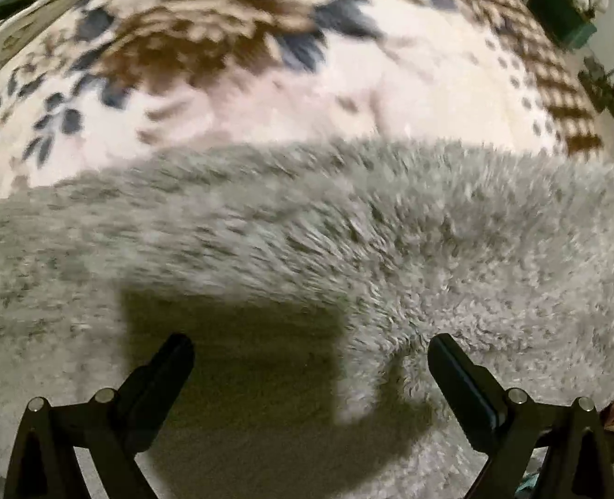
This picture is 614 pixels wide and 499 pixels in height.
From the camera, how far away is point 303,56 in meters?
0.131

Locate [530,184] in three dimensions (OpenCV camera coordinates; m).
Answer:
(0.142, -0.042, 0.138)

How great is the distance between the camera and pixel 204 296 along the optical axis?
132 millimetres

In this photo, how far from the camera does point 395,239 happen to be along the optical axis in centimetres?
13.5

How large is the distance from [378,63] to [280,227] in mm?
108

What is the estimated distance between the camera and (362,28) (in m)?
0.135

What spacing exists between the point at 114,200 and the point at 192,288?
0.064 m

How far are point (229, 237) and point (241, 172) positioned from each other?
0.031 meters

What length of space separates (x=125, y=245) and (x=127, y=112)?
74 millimetres

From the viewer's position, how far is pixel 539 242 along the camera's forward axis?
141 mm

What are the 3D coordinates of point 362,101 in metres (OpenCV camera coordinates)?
(0.029, -0.077, 0.133)

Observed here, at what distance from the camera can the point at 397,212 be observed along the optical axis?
0.134 metres

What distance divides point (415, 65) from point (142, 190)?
167mm

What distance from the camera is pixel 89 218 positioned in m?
0.124

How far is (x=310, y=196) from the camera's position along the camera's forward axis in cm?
13.0

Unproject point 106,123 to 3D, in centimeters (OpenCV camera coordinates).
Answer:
(-11.3, -7.1, 12.0)

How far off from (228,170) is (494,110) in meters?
0.166

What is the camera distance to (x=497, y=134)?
0.139 metres
